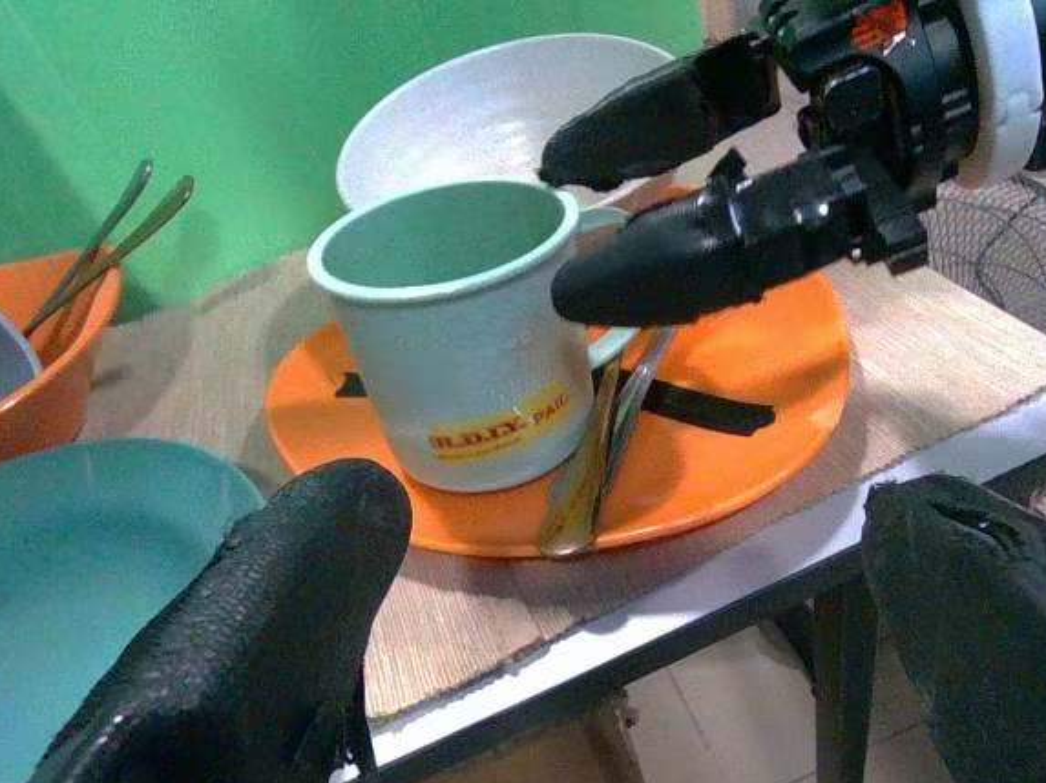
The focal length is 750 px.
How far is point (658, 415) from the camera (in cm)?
26.9
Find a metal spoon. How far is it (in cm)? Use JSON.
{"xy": [181, 190], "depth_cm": 33.0}
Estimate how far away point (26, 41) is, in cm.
34.1
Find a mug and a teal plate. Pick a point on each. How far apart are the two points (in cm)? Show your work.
Mug: at (453, 238), depth ≈ 25.6 cm
Teal plate: at (104, 528), depth ≈ 26.6 cm
Offset across the image ≈ 16.1 cm
Depth offset = 26.6 - 25.6 = 1.0 cm
Total distance = √(offset across the image² + depth offset²) = √(16.1² + 1.0²) = 16.1 cm
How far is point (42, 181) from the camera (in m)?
0.372
